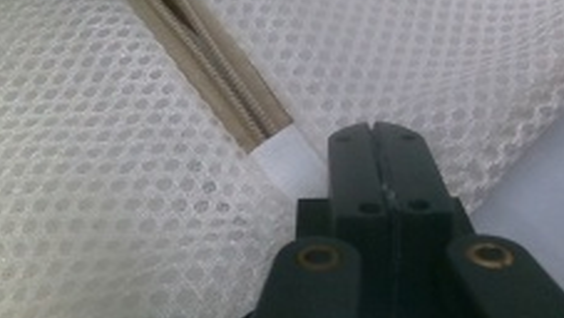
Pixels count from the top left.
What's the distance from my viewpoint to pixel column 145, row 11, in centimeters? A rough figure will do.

Around 13 cm

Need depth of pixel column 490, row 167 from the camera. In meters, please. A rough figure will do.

Around 0.09 m

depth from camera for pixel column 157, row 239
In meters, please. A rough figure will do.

Around 0.10 m

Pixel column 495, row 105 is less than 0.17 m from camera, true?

Yes

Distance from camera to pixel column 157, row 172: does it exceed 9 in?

No

